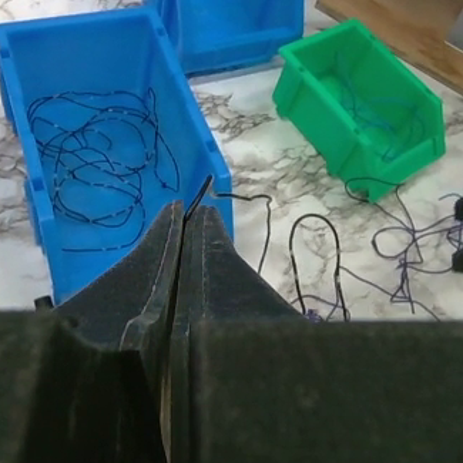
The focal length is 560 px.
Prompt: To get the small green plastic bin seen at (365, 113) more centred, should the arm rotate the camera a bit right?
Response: Yes

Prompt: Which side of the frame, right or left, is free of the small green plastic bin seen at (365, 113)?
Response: Left

